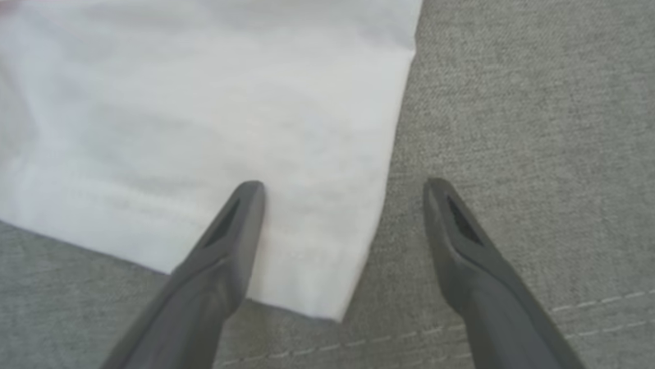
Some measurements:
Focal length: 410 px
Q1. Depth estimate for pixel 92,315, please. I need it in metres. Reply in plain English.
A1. Pixel 92,315 sits 0.113 metres from the camera.

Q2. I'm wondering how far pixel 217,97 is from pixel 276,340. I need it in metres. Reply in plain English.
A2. The Euclidean distance from pixel 276,340 to pixel 217,97 measures 0.071 metres.

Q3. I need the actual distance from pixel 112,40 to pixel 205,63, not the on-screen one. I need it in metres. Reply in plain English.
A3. distance from pixel 112,40 to pixel 205,63 is roughly 0.028 metres

